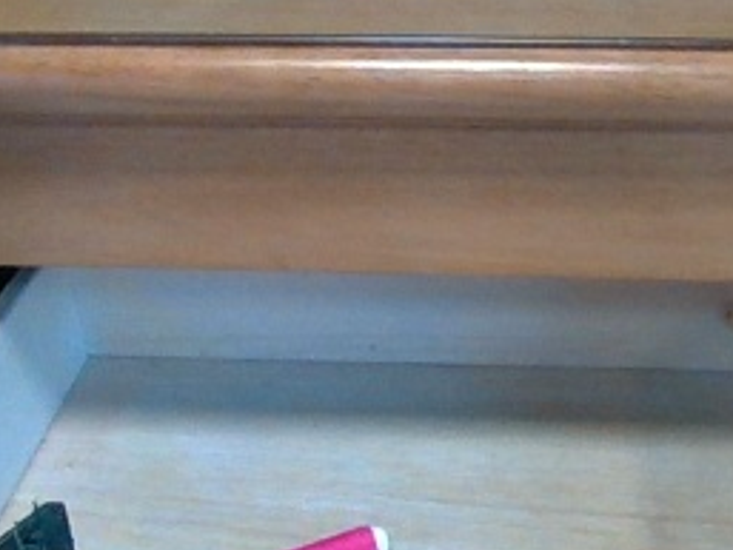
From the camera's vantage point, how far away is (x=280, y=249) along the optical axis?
412 millimetres

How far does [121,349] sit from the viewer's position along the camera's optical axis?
1.836 feet

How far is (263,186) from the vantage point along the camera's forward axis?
39.8cm

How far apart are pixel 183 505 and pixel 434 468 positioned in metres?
0.105

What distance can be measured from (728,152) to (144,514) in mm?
269

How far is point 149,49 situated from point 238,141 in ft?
0.138

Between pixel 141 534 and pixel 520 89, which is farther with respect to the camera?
pixel 141 534

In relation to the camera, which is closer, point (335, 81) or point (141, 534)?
point (335, 81)

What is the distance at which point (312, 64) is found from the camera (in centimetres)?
36.5

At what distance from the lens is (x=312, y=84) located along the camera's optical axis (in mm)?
365

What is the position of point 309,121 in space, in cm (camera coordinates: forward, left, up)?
(37.9, 1.9, 5.1)

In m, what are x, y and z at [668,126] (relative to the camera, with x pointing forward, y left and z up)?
(0.364, -0.098, 0.048)

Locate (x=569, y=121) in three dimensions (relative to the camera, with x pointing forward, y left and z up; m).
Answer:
(0.365, -0.066, 0.050)

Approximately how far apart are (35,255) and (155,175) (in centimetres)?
6.2

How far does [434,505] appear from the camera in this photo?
463 millimetres

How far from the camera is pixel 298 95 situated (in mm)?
367

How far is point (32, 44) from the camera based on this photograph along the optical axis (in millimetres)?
380

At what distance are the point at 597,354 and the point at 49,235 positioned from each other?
25.4cm

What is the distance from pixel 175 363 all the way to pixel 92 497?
0.311 ft

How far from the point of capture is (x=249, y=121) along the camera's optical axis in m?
0.378
